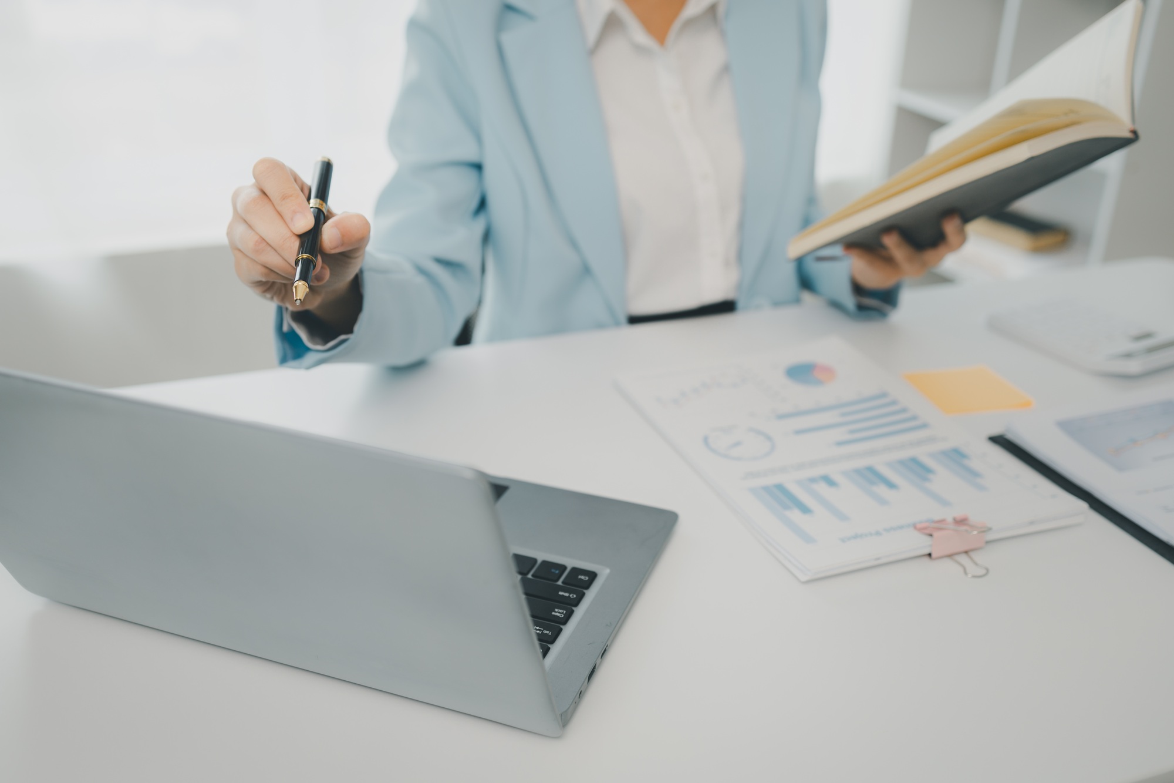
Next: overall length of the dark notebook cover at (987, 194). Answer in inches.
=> 9.5
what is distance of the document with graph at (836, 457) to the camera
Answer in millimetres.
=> 706
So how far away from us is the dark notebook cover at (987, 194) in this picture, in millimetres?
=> 790
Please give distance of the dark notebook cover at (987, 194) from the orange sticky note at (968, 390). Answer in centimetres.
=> 15.3
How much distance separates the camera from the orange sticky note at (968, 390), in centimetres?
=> 81.2
